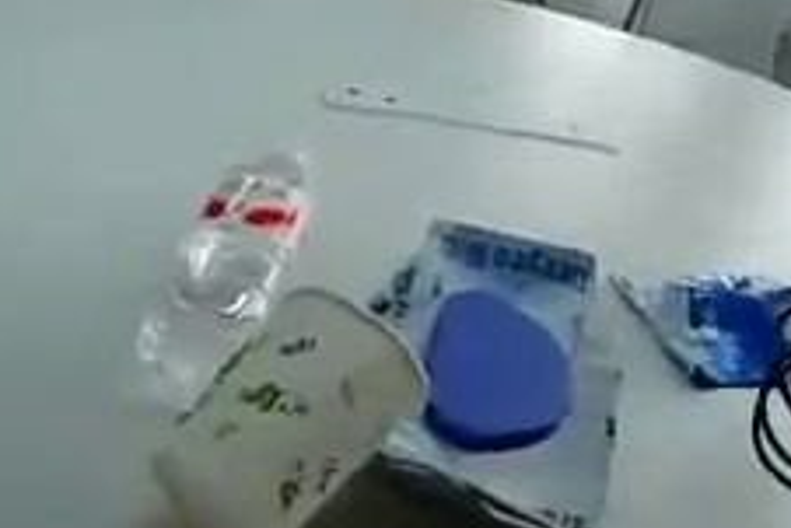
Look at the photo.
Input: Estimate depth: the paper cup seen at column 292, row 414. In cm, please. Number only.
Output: 22.7
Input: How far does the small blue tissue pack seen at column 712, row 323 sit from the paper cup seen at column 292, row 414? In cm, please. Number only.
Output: 32.7
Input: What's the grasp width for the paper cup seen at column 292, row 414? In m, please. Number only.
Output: 0.054
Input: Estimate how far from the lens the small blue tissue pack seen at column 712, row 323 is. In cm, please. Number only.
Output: 46.7
